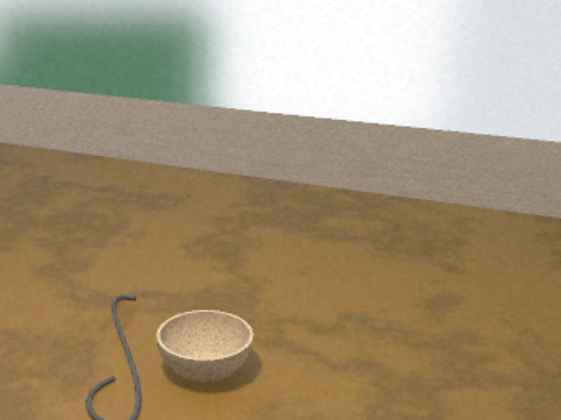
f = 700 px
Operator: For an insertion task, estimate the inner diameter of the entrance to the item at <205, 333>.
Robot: 93 millimetres
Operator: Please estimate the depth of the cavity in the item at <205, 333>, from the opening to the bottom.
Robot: 39 millimetres
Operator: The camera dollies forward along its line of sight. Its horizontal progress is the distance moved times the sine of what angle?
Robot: 69°
